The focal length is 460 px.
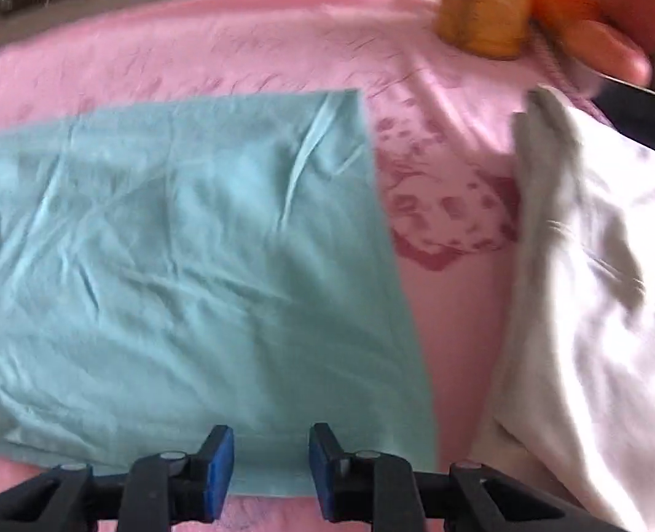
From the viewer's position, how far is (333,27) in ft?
1.271

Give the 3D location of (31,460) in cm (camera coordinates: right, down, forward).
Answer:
(-12.7, 8.1, 15.4)

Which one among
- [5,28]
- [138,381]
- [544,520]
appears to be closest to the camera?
[544,520]

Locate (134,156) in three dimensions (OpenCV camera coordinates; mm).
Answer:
(-119, -72, 266)

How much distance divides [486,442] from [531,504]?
0.245ft

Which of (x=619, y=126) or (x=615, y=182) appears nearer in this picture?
(x=615, y=182)

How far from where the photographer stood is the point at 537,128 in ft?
0.775

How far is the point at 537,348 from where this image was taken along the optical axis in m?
0.148

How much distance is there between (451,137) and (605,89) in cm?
16.0

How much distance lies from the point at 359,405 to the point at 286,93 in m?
0.212

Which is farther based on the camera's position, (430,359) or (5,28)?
(5,28)

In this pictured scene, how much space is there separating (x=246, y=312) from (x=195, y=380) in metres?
0.038

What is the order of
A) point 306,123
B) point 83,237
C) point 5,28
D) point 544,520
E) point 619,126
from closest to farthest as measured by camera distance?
point 544,520 → point 83,237 → point 306,123 → point 619,126 → point 5,28

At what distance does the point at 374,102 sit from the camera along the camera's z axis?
307 mm

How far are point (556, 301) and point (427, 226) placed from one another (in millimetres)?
93

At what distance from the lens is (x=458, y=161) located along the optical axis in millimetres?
271

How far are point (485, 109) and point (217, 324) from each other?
24.4 cm

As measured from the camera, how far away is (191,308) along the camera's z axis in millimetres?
199

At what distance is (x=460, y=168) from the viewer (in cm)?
26.7

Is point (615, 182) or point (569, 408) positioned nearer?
point (569, 408)

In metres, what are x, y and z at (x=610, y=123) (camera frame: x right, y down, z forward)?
(0.230, -0.121, 0.307)

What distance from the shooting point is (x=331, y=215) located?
22.7 centimetres

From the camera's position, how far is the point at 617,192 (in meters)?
0.195
